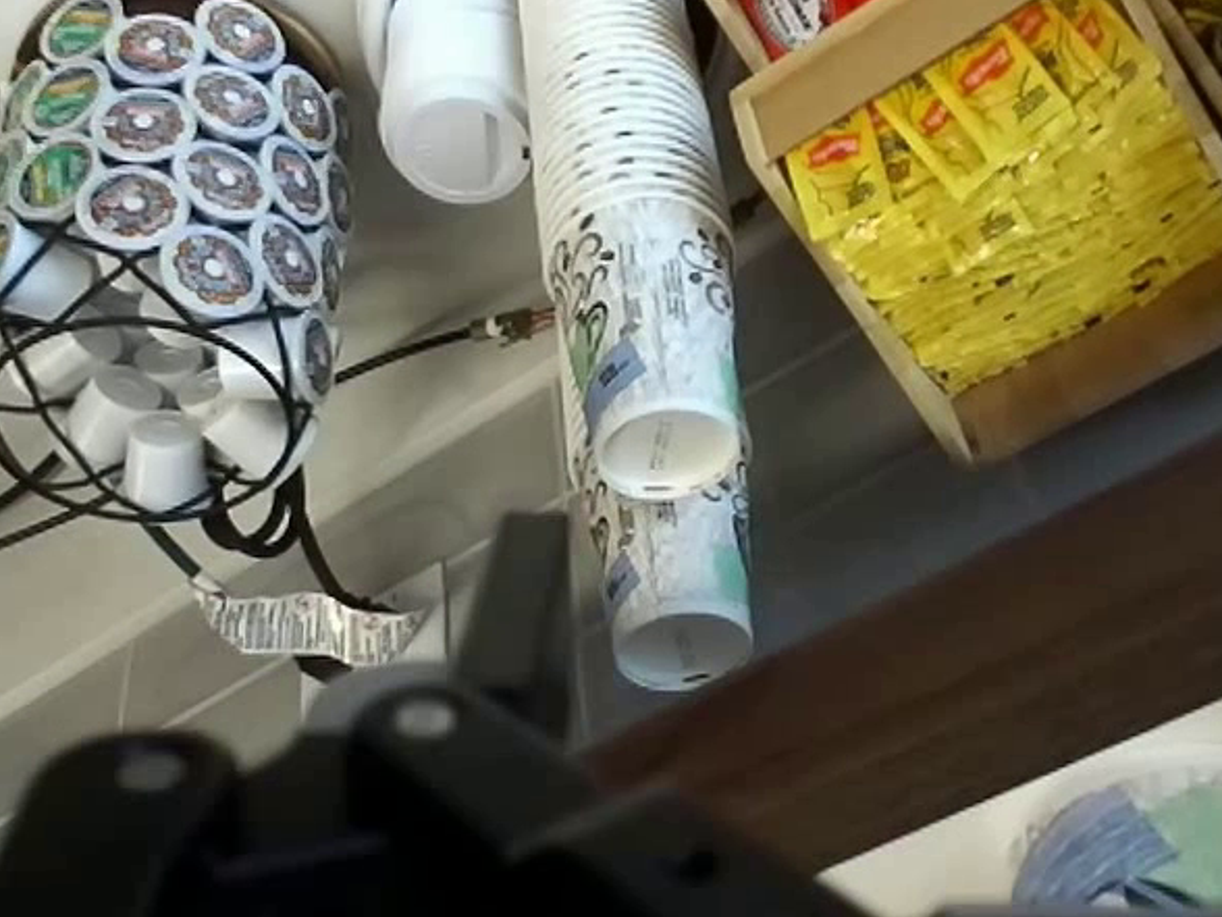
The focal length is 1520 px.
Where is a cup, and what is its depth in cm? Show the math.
Pixel: (121, 398)
Endpoints: (77, 457), (140, 374)
Size in the image = √((140 − 77)² + (457 − 374)²) = 104 px
True size ≈ 5.7 cm
Depth = focal length × true size / size in the image = 1520 × 5.7 / 104 = 83.3 cm
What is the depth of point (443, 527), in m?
0.978
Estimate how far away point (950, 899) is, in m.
0.326
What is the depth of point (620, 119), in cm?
69.9
